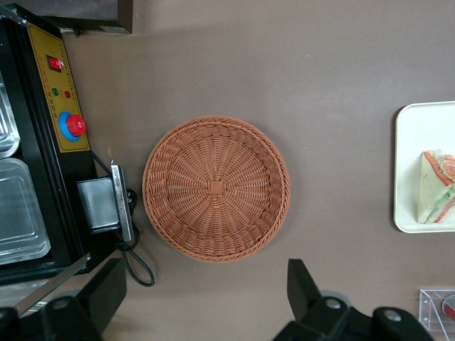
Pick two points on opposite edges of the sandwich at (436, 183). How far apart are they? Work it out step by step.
True size ~ 14.6 cm
Edge pixels: (436, 151), (436, 222)
Size in pixels = 222 - 151 = 71 px
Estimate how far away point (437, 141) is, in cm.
55.0
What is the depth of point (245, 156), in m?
0.564
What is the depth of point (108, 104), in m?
0.585
